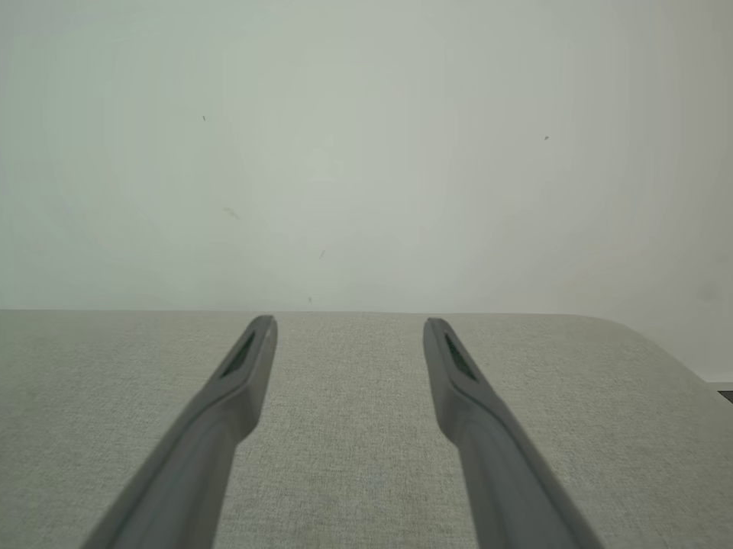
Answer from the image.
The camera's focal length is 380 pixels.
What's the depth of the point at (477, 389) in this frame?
8.2 centimeters
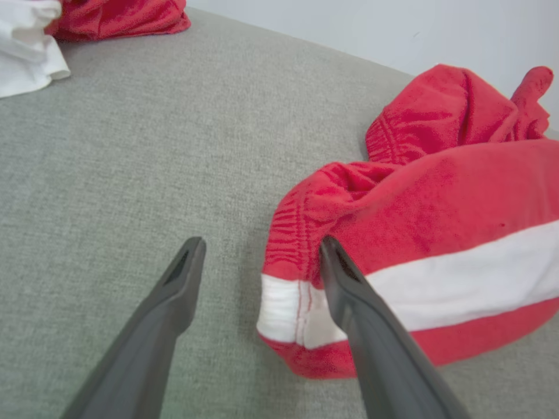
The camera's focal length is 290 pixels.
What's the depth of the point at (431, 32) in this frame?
58.3 centimeters
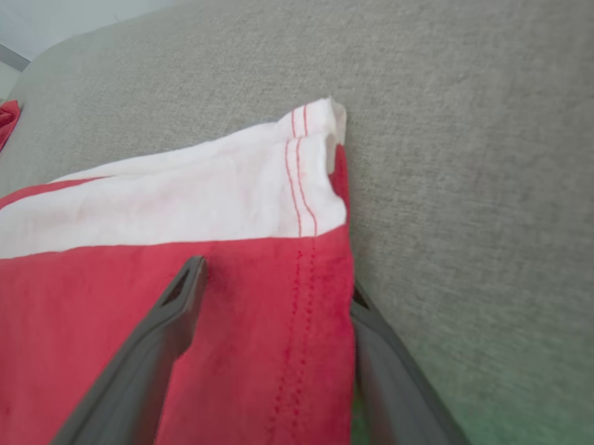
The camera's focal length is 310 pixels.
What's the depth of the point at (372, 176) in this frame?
9.8 centimeters
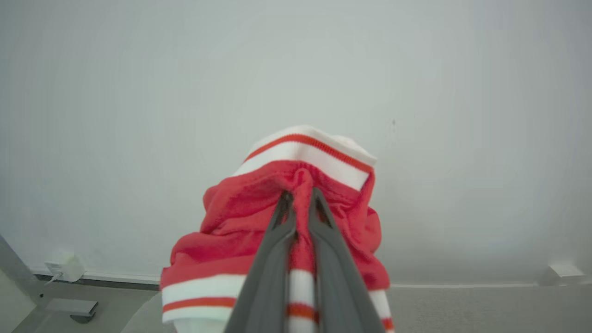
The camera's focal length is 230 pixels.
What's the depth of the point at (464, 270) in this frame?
60.6 centimeters
